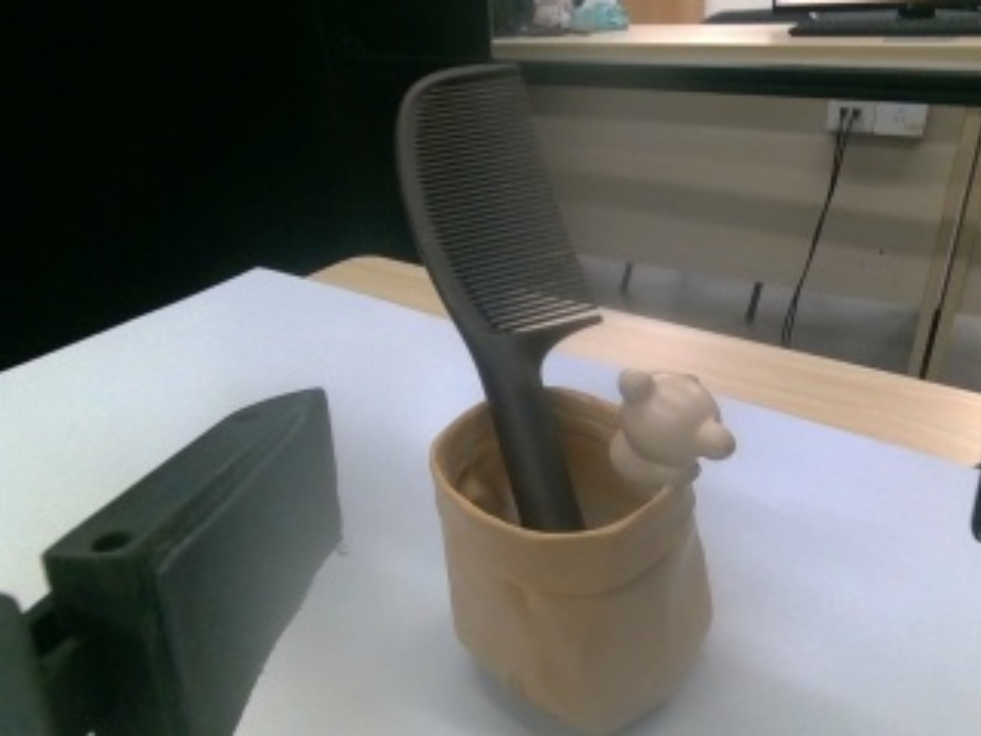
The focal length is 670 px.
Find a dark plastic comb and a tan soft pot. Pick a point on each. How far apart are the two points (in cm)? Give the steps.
Dark plastic comb: at (498, 253), depth ≈ 22.4 cm
Tan soft pot: at (584, 605), depth ≈ 17.2 cm
Difference across the image ≈ 10.4 cm
Depth difference = 22.4 - 17.2 = 5.2 cm
Distance = sqrt(difference across the image^2 + depth difference^2) = sqrt(10.4^2 + 5.2^2) = 11.6 cm
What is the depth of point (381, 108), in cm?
125.2
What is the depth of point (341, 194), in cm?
135.8
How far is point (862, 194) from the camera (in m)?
1.308
